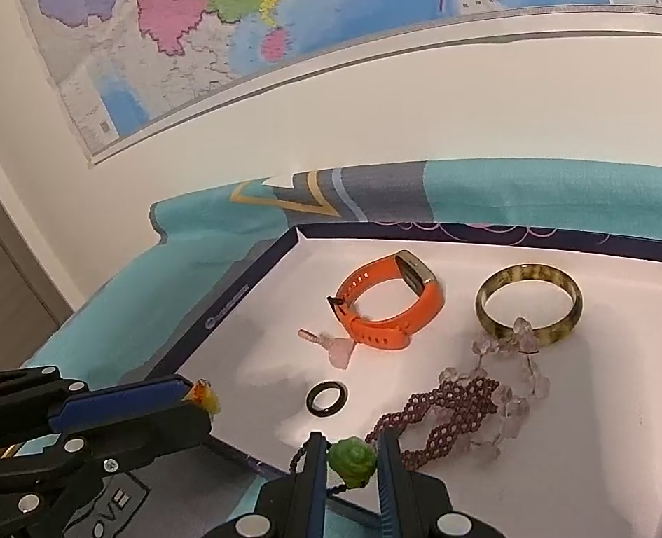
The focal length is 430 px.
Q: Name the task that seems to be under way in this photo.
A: picking up or sorting jewelry
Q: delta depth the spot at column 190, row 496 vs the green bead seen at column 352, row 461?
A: 8.4 centimeters
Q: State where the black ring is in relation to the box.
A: The black ring is lying in the white-lined box.
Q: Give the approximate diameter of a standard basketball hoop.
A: about 46 cm (18 inches)
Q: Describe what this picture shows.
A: Black robot grippers reach toward a shallow white-lined box holding an orange fitness band, a bangle, a black ring and beaded jewelry, with a teal and gray cloth behind it and a map on the wall.
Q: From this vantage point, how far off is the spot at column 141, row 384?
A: 15.0 centimeters
